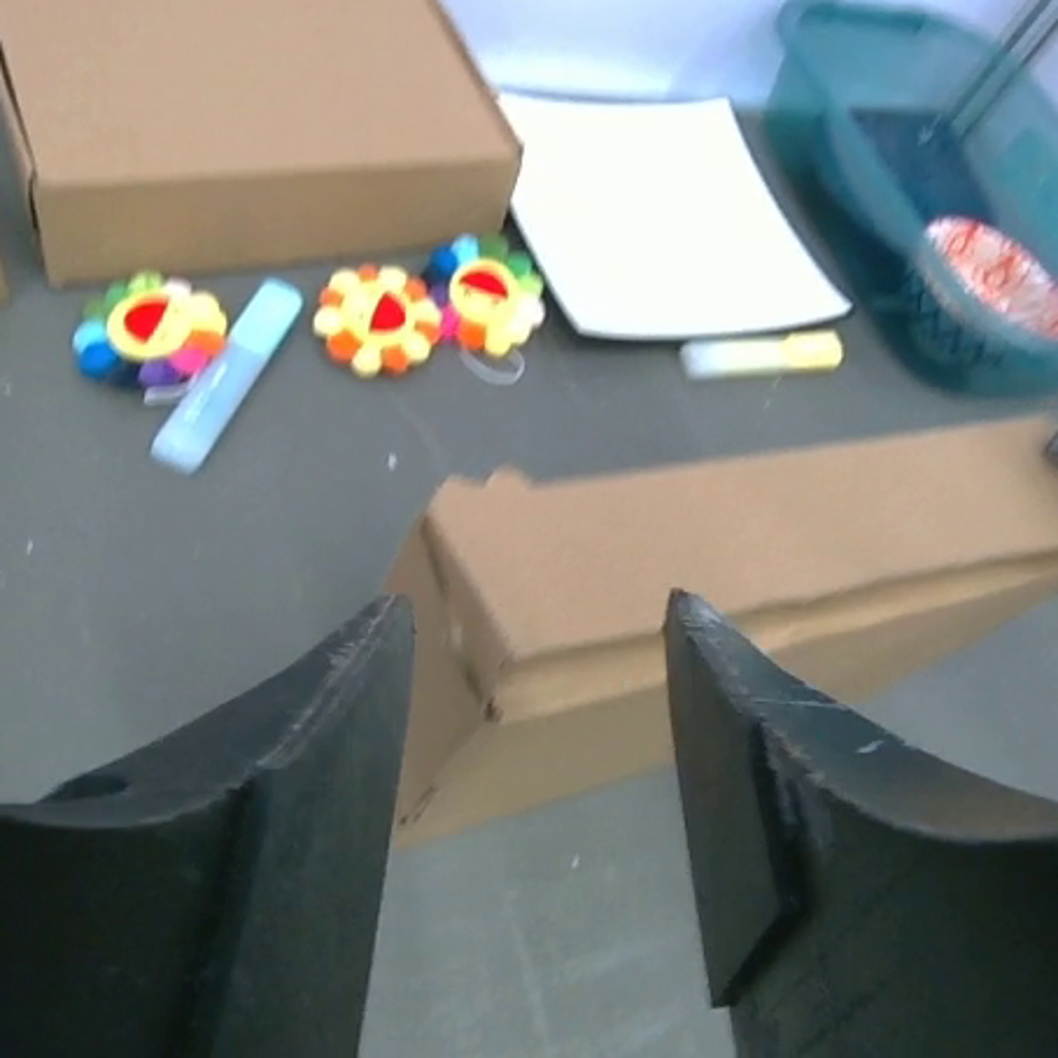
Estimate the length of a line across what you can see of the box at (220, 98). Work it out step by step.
Physical size ≈ 25.8 cm
Edge pixels: (8, 115), (479, 78)
Size in pixels = sqrt((479 - 8)^2 + (115 - 78)^2) = 472 px
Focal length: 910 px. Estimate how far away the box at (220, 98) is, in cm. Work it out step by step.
Depth = focal length * physical size / size in pixels = 910 * 25.8 / 472 = 49.7 cm
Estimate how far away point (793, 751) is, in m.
0.083
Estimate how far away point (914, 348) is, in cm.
63.0
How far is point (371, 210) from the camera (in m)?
0.503
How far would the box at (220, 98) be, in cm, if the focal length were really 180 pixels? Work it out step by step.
Depth = focal length * physical size / size in pixels = 180 * 25.8 / 472 = 9.8 cm
